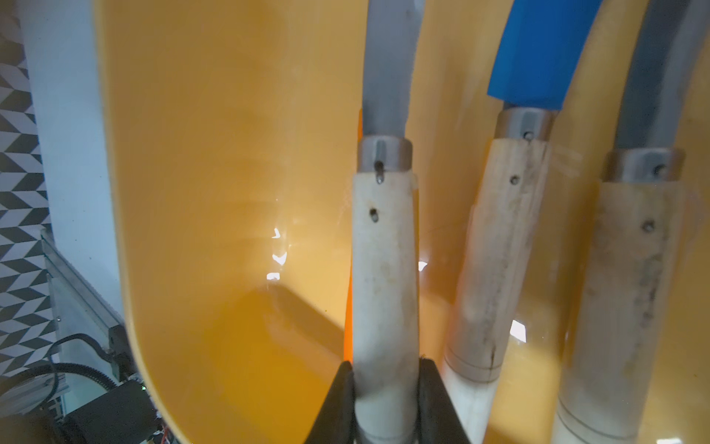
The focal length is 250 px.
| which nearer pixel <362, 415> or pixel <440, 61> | pixel <362, 415> |
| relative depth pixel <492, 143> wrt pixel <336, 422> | 2.7 centimetres |
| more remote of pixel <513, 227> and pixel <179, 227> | pixel <179, 227> |
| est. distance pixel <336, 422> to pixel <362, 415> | 1.0 centimetres |
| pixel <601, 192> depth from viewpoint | 8.4 centimetres |
